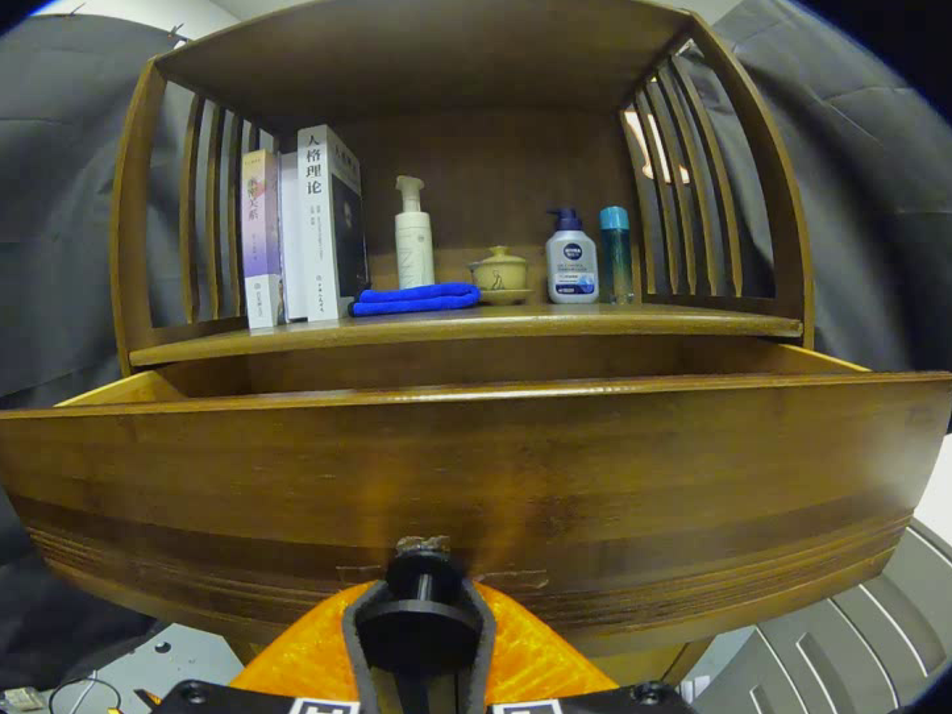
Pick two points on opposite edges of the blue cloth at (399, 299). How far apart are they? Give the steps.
True span ≈ 13.5 cm
Edge pixels: (351, 304), (478, 293)
Span in the image = sqrt((478 - 351)^2 + (304 - 293)^2) = 127 px
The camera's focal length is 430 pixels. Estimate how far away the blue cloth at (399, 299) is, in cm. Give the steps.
Depth = focal length * true span / span in the image = 430 * 13.5 / 127 = 45.7 cm
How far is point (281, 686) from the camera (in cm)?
7.6
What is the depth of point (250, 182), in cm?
37.4
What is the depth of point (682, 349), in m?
0.35
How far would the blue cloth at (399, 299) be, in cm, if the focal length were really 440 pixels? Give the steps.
Depth = focal length * true span / span in the image = 440 * 13.5 / 127 = 46.8 cm
